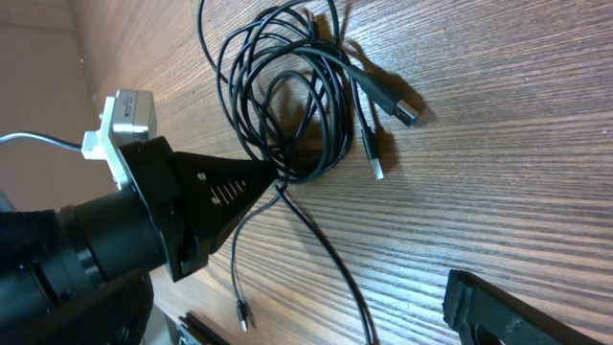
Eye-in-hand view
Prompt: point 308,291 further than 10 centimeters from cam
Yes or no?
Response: yes

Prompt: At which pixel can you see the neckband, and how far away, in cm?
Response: no neckband visible

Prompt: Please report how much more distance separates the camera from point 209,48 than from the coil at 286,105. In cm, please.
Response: 7.1

